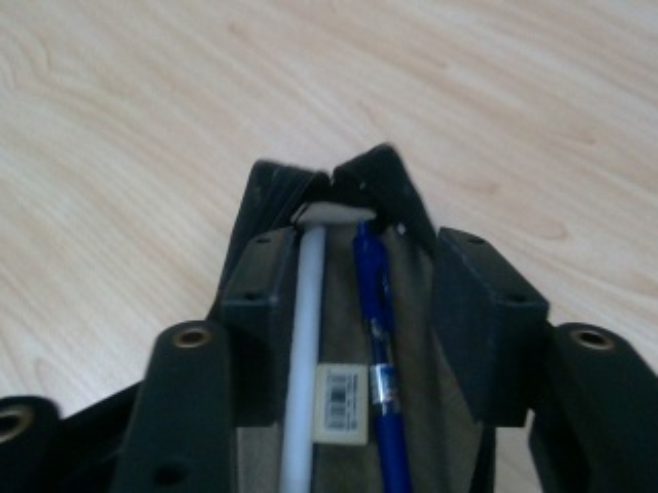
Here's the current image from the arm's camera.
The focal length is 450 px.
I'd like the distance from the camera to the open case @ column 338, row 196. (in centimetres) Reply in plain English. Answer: The open case @ column 338, row 196 has a depth from the camera of 19.8 centimeters.
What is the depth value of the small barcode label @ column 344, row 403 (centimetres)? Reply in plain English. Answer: The small barcode label @ column 344, row 403 appears at a camera distance of 19.0 centimeters.
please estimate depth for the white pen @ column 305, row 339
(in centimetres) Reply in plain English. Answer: From the look of it, the white pen @ column 305, row 339 is 19.9 centimeters from the camera.
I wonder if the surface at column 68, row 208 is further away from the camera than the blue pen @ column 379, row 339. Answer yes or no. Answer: Yes
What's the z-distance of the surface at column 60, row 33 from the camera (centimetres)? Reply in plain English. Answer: The range from the camera to the surface at column 60, row 33 is 31.8 centimeters.
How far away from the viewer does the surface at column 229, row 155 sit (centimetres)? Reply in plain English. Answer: The surface at column 229, row 155 sits 26.3 centimeters from the camera.
